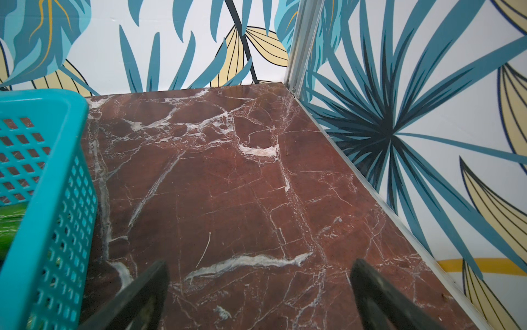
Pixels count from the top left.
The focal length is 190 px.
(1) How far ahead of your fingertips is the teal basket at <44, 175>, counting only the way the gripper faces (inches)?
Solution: 1.4in from the fingertips.
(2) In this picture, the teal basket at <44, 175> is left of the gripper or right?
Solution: It's left for the teal basket at <44, 175>.
